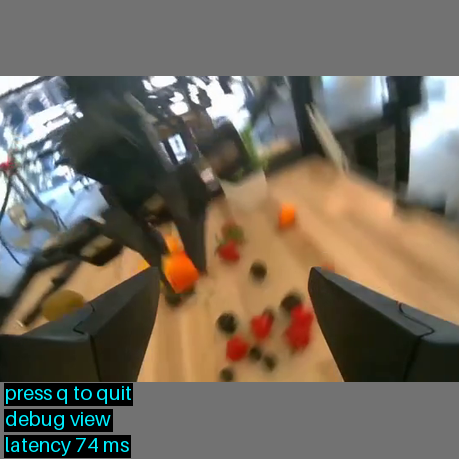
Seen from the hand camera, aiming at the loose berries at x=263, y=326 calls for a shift down.
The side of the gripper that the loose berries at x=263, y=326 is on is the right.
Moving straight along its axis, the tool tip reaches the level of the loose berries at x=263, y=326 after 15cm.
